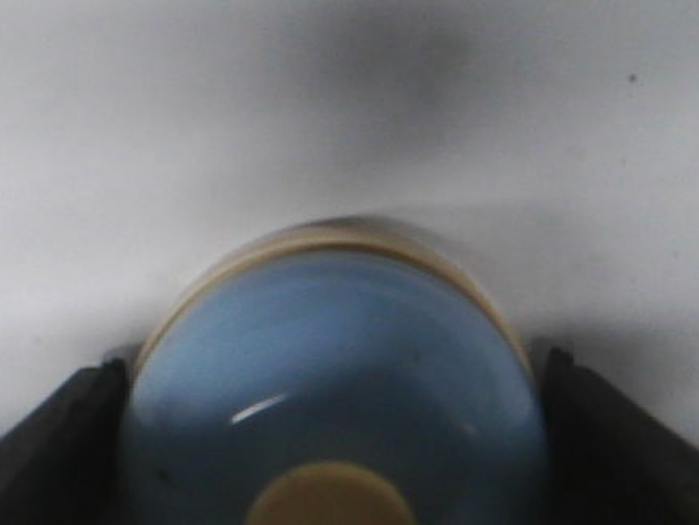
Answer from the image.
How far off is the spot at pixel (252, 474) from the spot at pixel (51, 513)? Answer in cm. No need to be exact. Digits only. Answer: 2
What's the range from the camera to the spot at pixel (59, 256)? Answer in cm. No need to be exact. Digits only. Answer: 12
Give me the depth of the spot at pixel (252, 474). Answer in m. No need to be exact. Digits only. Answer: 0.09
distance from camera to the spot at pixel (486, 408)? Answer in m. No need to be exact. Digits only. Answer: 0.09
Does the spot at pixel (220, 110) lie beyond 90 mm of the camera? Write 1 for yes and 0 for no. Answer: 1
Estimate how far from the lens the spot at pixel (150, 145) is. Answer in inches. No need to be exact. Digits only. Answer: 5
